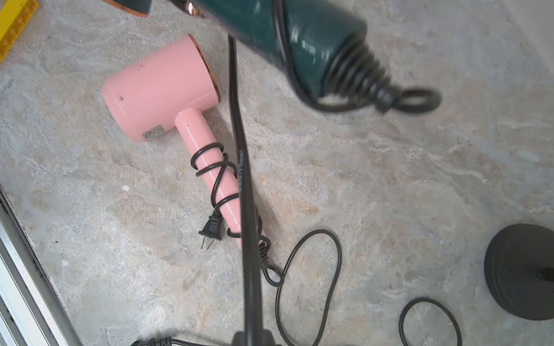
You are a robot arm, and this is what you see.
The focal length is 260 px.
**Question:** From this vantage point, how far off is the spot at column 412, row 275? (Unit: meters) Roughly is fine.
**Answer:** 0.35 meters.

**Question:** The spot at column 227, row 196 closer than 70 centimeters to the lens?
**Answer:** Yes.

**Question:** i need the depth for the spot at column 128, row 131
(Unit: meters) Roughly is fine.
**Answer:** 0.27 meters.

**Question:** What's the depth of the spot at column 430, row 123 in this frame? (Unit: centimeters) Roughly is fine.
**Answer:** 39 centimeters.

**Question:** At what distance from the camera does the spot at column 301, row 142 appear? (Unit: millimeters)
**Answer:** 357 millimeters.

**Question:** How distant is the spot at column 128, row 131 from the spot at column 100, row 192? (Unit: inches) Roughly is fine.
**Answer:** 4 inches.

